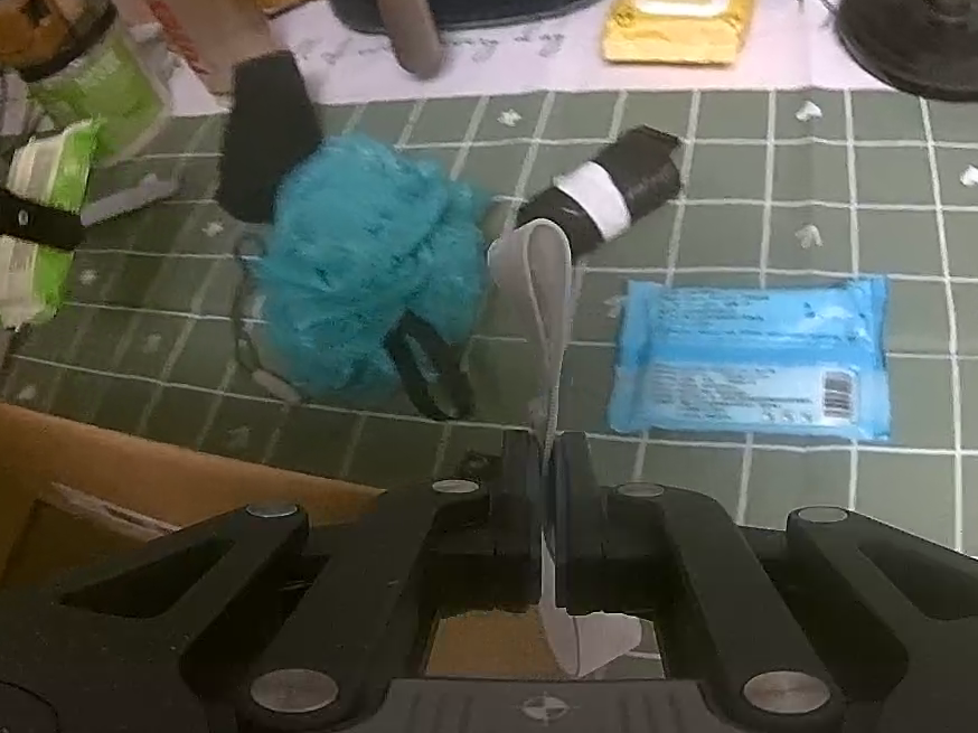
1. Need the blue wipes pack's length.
About 0.126 metres.
